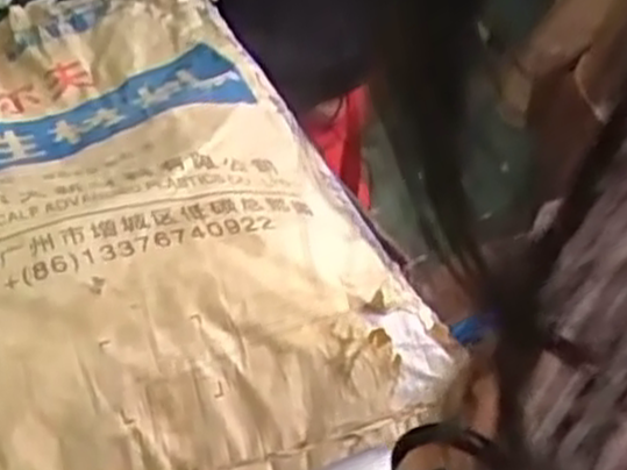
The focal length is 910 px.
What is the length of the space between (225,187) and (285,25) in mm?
581

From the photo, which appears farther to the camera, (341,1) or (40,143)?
(341,1)

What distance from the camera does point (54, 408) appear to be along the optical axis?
577 millimetres

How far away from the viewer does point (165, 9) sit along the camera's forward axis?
1055 mm

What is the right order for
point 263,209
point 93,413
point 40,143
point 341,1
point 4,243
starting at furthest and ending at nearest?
point 341,1 > point 40,143 > point 263,209 > point 4,243 > point 93,413

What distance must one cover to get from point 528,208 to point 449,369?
1.440 meters

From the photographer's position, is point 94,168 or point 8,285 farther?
point 94,168

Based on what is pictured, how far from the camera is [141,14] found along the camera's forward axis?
106.3cm

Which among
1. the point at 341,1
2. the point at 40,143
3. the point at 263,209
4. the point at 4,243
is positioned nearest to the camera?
the point at 4,243

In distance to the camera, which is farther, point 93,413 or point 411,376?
point 411,376

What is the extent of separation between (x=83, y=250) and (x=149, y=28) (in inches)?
18.01

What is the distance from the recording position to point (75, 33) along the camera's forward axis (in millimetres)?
1080

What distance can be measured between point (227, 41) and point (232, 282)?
430mm

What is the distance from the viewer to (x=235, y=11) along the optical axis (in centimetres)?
116.7

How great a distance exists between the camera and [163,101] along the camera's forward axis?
0.904 metres

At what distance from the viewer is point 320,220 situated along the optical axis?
2.532 ft

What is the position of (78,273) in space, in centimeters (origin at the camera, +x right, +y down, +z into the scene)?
(-16.7, 2.7, 63.3)

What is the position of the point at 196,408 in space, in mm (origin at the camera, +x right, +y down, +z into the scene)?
(-80, 118, 612)

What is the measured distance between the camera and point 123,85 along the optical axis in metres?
0.969

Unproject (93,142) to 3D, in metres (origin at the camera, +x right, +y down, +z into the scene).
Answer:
(-0.206, -0.088, 0.846)

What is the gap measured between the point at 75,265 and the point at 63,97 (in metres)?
0.392

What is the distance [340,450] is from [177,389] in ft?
0.413

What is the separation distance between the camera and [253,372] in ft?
2.064
